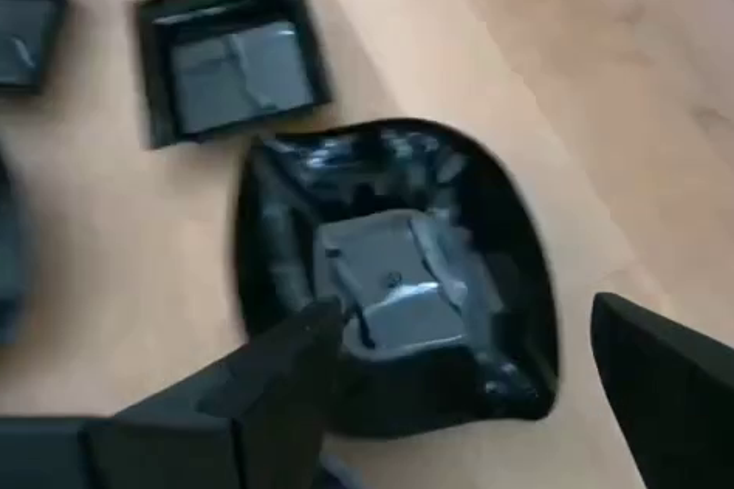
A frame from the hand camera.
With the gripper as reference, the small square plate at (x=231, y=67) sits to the left.
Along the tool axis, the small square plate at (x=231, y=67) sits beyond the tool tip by 10.1 centimetres.
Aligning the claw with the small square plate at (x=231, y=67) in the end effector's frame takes 7.8 centimetres left and 4.6 centimetres up.
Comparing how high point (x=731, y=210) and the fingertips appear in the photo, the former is higher.
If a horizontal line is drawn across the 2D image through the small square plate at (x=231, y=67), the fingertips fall below it.
